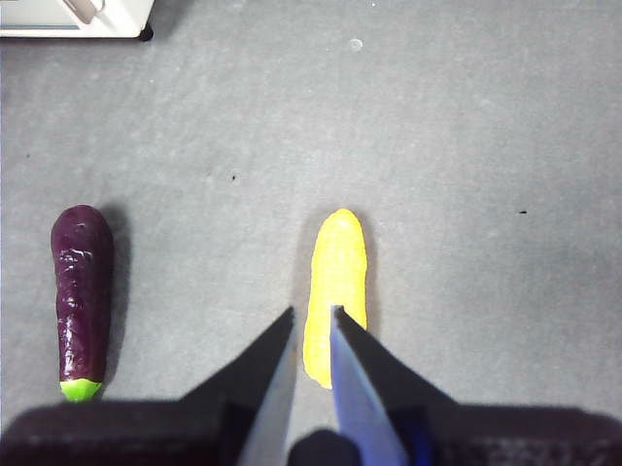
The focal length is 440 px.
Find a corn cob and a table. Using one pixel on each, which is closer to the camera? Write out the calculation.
Corn cob: pixel (335, 291), depth ~ 30.5 cm
Table: pixel (467, 146), depth ~ 37.7 cm
Comparison: 30.5 < 37.7
Closer: corn cob
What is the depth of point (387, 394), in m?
0.082
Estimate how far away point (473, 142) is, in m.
0.378
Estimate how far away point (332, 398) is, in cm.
31.7
